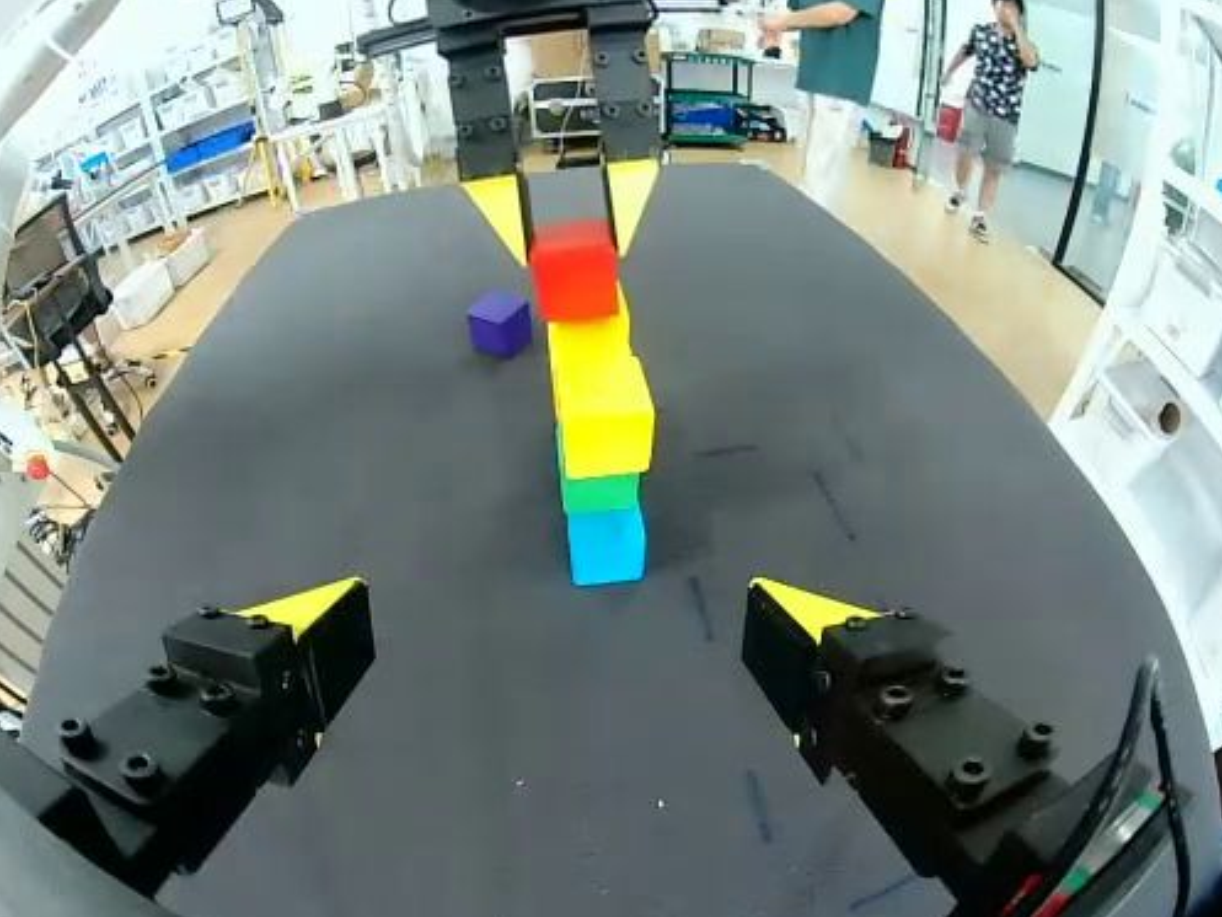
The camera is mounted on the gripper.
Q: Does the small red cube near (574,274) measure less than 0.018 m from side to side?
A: no
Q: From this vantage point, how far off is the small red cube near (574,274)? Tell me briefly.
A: It's 0.186 m away.
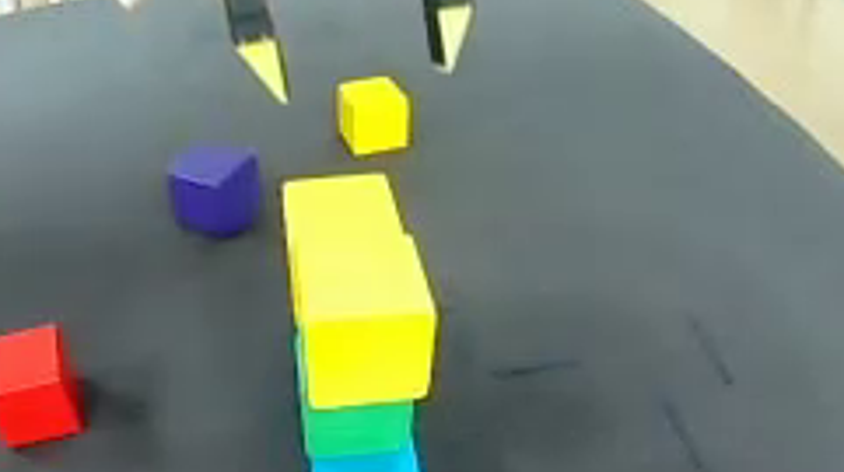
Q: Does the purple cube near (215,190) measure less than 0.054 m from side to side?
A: yes
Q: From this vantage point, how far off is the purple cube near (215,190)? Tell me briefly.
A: It's 0.324 m away.
